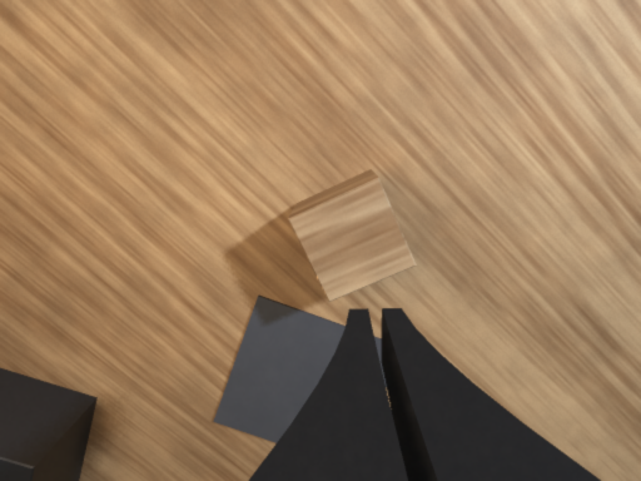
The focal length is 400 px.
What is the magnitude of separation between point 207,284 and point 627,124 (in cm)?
26.8

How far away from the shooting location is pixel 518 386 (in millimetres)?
273

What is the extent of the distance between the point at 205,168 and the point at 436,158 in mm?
138

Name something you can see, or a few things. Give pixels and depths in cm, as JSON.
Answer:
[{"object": "block", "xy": [351, 236], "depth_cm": 20.0}, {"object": "tile", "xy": [277, 368], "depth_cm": 27.3}]

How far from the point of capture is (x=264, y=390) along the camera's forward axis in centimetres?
27.8

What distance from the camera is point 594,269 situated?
0.821 ft

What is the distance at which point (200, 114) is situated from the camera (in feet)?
0.772

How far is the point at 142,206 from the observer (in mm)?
250

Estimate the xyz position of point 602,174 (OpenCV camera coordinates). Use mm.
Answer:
(165, -38, 236)

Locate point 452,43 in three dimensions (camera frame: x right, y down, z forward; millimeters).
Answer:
(73, -108, 221)

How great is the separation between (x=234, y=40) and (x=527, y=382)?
0.932 ft

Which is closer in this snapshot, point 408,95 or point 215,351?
point 408,95

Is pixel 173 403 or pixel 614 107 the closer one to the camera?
pixel 614 107

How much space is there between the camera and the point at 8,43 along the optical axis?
0.229 meters

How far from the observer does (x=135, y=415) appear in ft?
0.951

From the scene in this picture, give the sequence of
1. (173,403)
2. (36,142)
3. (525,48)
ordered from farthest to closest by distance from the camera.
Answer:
(173,403) > (36,142) > (525,48)

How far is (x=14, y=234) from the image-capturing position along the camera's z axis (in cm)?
25.8

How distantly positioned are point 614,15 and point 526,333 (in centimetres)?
18.8
